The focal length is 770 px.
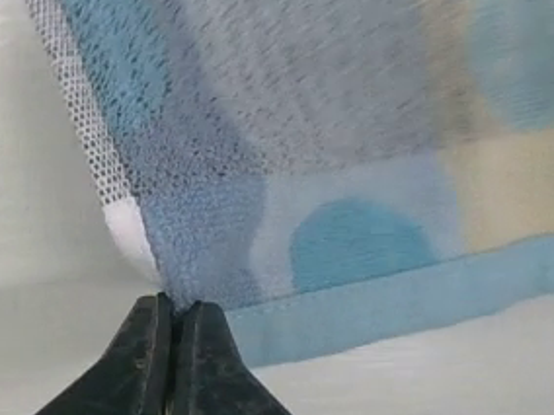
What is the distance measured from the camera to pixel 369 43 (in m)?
0.181

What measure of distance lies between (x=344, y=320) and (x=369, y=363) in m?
0.019

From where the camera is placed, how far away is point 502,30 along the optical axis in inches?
7.43

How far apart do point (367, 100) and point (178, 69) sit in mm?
46

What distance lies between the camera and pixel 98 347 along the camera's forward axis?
0.602 ft

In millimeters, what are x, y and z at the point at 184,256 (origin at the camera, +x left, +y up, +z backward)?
(21, -11, -170)

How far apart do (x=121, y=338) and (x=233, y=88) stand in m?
0.075

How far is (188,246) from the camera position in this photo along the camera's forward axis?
170 millimetres

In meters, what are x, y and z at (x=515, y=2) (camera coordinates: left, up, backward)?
(-0.056, 0.049, -0.188)

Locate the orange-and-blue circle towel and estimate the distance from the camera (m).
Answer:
[402, 6], 0.182 m

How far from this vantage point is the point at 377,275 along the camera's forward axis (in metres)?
0.189

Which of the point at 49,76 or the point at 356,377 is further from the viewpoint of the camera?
the point at 356,377

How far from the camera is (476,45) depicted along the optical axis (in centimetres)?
18.8

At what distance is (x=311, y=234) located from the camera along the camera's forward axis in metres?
0.183

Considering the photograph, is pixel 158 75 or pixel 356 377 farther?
pixel 356 377

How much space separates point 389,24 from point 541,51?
0.040m

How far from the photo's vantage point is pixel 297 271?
7.20 inches
